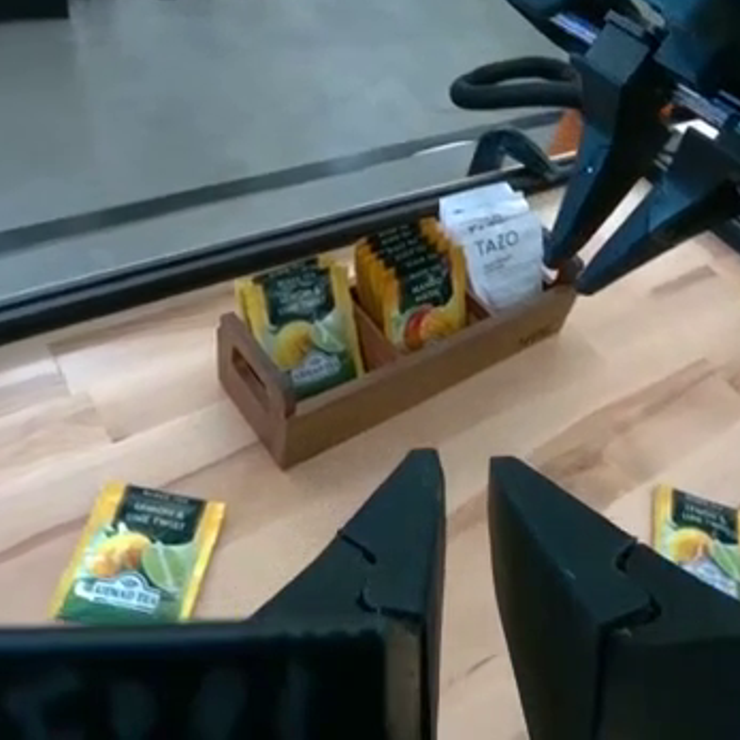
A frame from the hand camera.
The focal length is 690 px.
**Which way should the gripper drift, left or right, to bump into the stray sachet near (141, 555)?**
left

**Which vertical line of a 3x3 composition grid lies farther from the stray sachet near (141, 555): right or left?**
right

